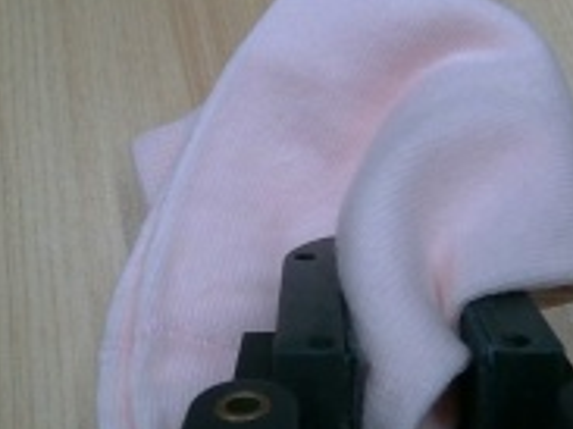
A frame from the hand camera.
1. What's the z-distance of the point at (474, 352) from the camera? No need to be exact. Tell me briefly.
The scene depth at the point at (474, 352) is 0.08 m.
2. Which is nearer to the camera, would you say: the point at (452, 230) or the point at (73, 214)? Answer in a sentence.
Comparing how far the point at (452, 230) and the point at (73, 214) are from the camera, the nearer is the point at (452, 230).
3. Say the depth of the point at (67, 355). No need to be exact. Answer in a sentence.
From the viewpoint of this photo, the point at (67, 355) is 0.12 m away.
4. what depth is the point at (167, 82) at
No need to be exact. Answer in a sentence.
The range from the camera to the point at (167, 82) is 0.15 m.
5. What's the distance from my viewpoint to the point at (142, 380)? No need to be exact. Answer in a sentence.
The camera is separated from the point at (142, 380) by 0.10 m.
6. Depth of the point at (10, 111) from the viewer? No need to be exact. Tell me briefly.
The scene depth at the point at (10, 111) is 0.16 m.
7. Work out how far the point at (452, 230) is from the point at (67, 355). No need to be exact. Answer in a sentence.
distance from the point at (452, 230) to the point at (67, 355) is roughly 0.07 m
